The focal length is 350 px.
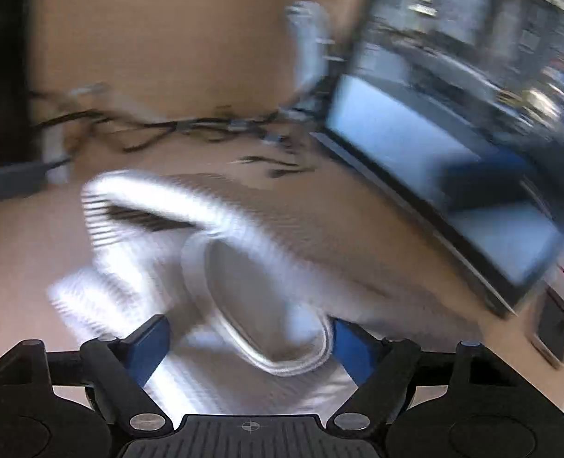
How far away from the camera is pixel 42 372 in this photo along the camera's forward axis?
0.214ft

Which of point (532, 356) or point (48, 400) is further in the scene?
point (532, 356)

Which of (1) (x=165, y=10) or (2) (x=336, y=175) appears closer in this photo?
(1) (x=165, y=10)

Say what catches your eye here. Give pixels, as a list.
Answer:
- phone (549, 330)

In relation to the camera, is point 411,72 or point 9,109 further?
point 411,72

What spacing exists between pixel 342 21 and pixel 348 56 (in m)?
0.08

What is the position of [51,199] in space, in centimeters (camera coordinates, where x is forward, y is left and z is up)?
(26.9, 20.8, 2.9)

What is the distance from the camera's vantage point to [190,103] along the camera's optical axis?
1.294ft

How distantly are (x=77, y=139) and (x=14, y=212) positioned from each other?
118 millimetres

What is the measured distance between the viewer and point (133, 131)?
1.161ft

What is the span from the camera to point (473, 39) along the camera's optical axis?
0.28 metres

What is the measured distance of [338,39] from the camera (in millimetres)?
422

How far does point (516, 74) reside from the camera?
253 millimetres

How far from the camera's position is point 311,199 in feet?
1.26

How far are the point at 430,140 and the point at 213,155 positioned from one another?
0.24m

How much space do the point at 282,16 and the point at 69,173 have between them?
1.033 ft

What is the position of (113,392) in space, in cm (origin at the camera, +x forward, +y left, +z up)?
(6.6, 3.7, -3.7)

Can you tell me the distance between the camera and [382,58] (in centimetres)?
36.8
